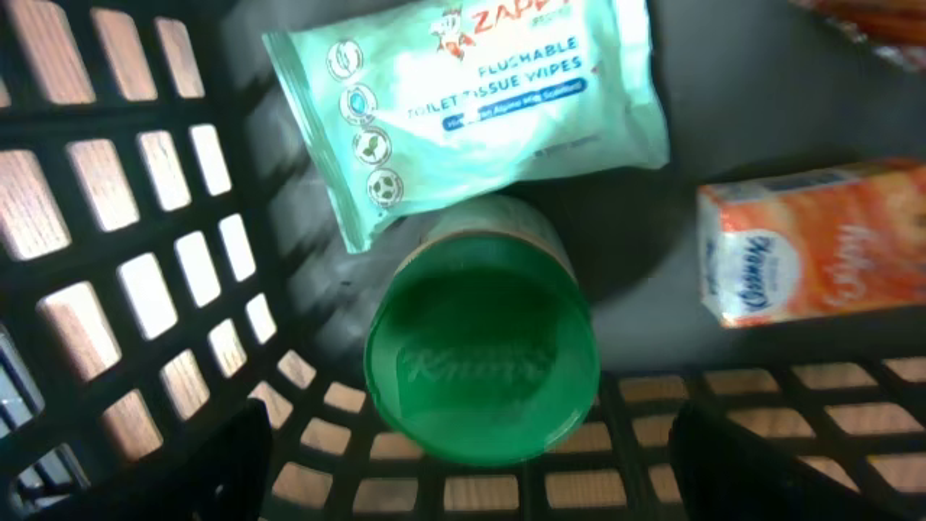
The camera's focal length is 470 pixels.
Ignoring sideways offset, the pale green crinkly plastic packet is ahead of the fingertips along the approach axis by 9.8 centimeters.
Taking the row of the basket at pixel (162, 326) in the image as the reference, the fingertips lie below it.
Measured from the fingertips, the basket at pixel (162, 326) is 11.1 centimeters away.
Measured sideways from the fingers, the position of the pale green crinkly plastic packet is 0.2 centimeters left.
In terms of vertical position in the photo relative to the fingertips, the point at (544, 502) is further down.
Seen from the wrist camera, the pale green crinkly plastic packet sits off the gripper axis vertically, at 5.1 centimeters up.
